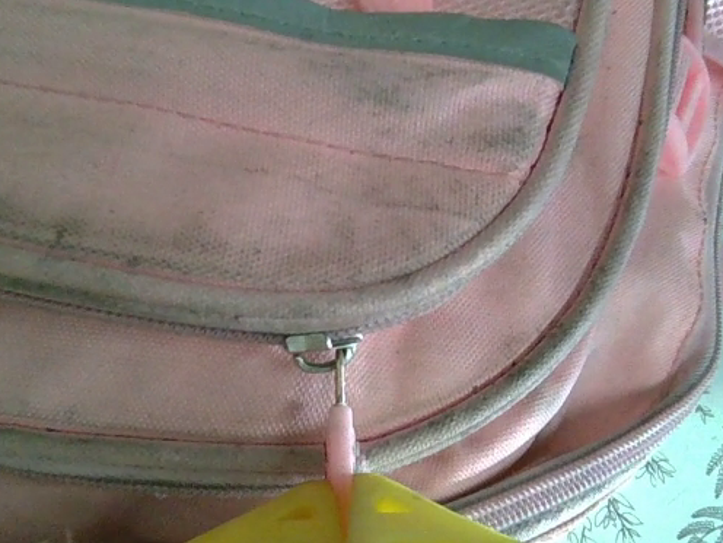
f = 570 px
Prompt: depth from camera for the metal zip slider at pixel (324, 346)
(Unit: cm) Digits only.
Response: 10.0

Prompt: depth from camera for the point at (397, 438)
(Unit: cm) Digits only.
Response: 10.4

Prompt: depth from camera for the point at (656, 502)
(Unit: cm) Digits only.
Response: 19.0

